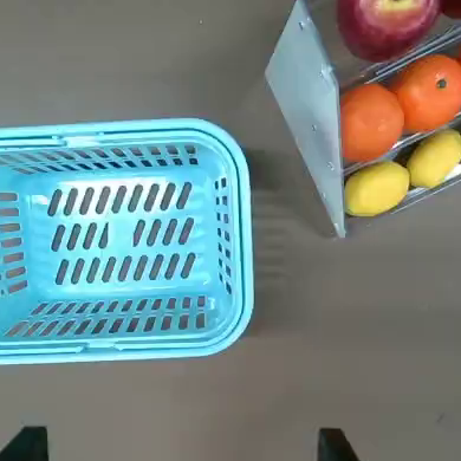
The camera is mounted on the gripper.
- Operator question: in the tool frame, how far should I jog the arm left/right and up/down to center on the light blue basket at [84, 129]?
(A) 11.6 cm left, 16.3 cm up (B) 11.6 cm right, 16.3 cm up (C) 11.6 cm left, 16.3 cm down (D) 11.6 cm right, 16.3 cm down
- A
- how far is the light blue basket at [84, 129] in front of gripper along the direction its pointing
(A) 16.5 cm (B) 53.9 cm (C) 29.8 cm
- C
